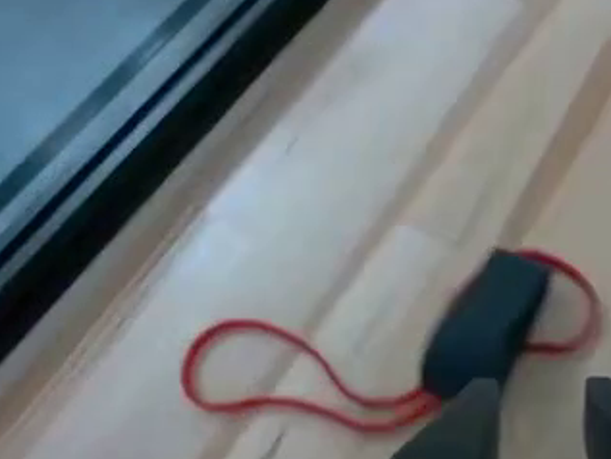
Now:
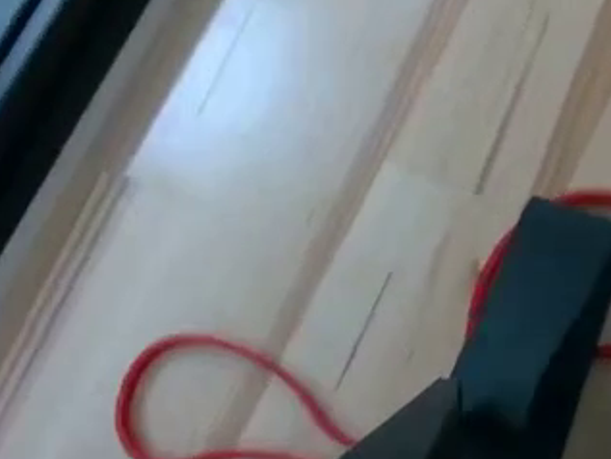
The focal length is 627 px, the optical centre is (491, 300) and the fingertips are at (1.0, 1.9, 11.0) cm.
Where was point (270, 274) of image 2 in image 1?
[308, 285]
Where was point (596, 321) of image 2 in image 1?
[525, 327]
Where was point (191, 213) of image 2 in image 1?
[254, 240]
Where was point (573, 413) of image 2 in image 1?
[506, 379]
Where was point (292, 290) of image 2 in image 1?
[323, 295]
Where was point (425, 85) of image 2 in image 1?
[430, 176]
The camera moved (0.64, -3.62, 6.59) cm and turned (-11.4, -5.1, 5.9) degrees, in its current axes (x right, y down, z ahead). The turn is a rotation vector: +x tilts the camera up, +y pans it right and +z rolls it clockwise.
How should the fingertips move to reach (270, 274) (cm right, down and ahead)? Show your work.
Same point in image 1: (308, 285)
Lens distortion: small
Corrected for the turn = (308, 285) rotated by (11.4, 5.1, -5.9) degrees = (357, 176)
Parallax in y = 176 - 274 = -98 px
Pixels from centre = 176 - 300 = -124 px
Depth = (focal length * move down - pixels from centre * move ahead) / parallax = (627 * (-3.62) - (-124) * 6.59) / (-98) = (-2269.74 - (-817.16)) / (-98) = -1452.58 / (-98) = 14.8 cm
Right of the camera = (x - centre x) * depth / focal length = (270 - 491) * 14.8 / 627 = -5.2 cm
Down from the camera = (y - centre y) * depth / focal length = (274 - 300) * 14.8 / 627 = -0.6 cm
From the fingertips = (right, down, depth) - fingertips = (-5.2, -0.6, 14.8) - (1.0, 1.9, 11.0) = (-6.2, -2.5, 3.8) cm
Between the fingers? no
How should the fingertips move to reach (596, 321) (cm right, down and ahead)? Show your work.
Same point in image 1: (525, 327)
Lens distortion: small
Corrected for the turn = (525, 327) rotated by (11.4, 5.1, -5.9) degrees = (578, 195)
Parallax in y = 195 - 321 = -126 px
Pixels from centre = 195 - 300 = -105 px
Depth = (focal length * move down - pixels from centre * move ahead) / parallax = (627 * (-3.62) - (-105) * 6.59) / (-126) = (-2269.74 - (-691.95)) / (-126) = -1577.79 / (-126) = 12.5 cm
Right of the camera = (x - centre x) * depth / focal length = (596 - 491) * 12.5 / 627 = 2.1 cm
Down from the camera = (y - centre y) * depth / focal length = (321 - 300) * 12.5 / 627 = 0.4 cm
From the fingertips = (right, down, depth) - fingertips = (2.1, 0.4, 12.5) - (1.0, 1.9, 11.0) = (1.1, -1.5, 1.5) cm
Between the fingers? no
